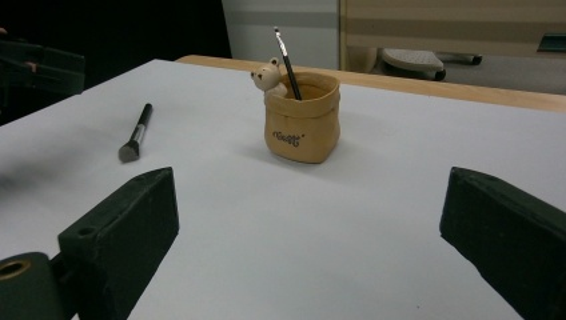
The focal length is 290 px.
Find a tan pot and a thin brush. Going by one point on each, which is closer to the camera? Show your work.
Tan pot: at (302, 120), depth ≈ 28.0 cm
Thin brush: at (287, 60), depth ≈ 31.7 cm
Comparison: 28.0 < 31.7
Closer to the camera: tan pot
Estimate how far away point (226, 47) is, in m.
1.654
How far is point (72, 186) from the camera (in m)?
0.334
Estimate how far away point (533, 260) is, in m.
0.064
